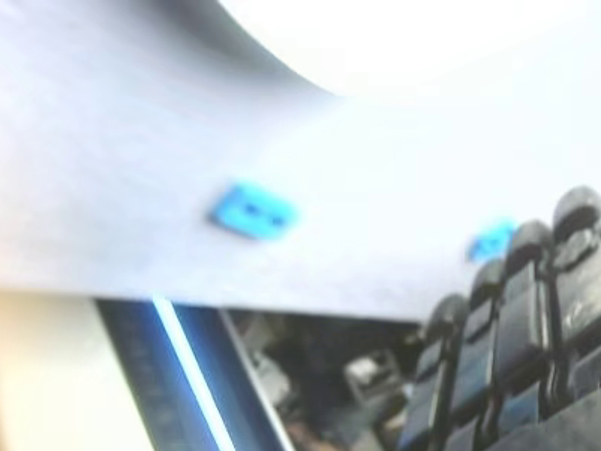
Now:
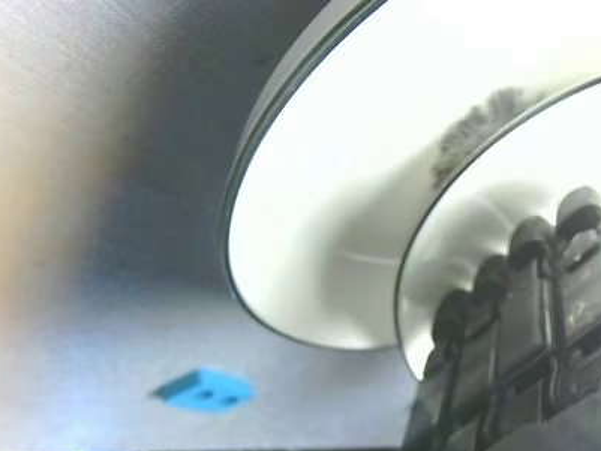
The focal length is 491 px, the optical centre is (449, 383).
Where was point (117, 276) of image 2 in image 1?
[134, 42]
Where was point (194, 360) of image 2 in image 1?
[231, 167]
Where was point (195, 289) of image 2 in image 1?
[203, 59]
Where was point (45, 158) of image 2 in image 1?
out of view
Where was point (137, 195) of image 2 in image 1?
out of view
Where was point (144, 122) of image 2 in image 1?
out of view
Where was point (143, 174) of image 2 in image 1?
out of view
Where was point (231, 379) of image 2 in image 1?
[272, 197]
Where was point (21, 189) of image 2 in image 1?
out of view
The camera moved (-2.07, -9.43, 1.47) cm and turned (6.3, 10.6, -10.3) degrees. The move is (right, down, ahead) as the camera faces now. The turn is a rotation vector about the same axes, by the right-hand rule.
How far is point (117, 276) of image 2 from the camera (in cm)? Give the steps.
Match in image 1: (134, 42)
Lens distortion: small
With the camera's turn undone = (134, 42) rotated by (-6.3, -10.6, 10.3) degrees = (90, 18)
Shift in y = 18 - 276 = -258 px
Pixels from centre = 18 - 383 = -365 px
Depth = (focal length × move down - pixels from centre × move ahead) / shift = (491 × (-9.43) - (-365) × 1.47) / (-258) = (-4630.13 - (-536.55)) / (-258) = -4093.58 / (-258) = 15.9 cm
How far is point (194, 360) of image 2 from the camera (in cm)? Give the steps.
Match in image 1: (231, 167)
Lens distortion: small
With the camera's turn undone = (231, 167) rotated by (-6.3, -10.6, 10.3) degrees = (167, 166)
Shift in y = 166 - 360 = -194 px
Pixels from centre = 166 - 383 = -217 px
Depth = (focal length × move down - pixels from centre × move ahead) / shift = (491 × (-9.43) - (-217) × 1.47) / (-194) = (-4630.13 - (-318.99)) / (-194) = -4311.14 / (-194) = 22.2 cm
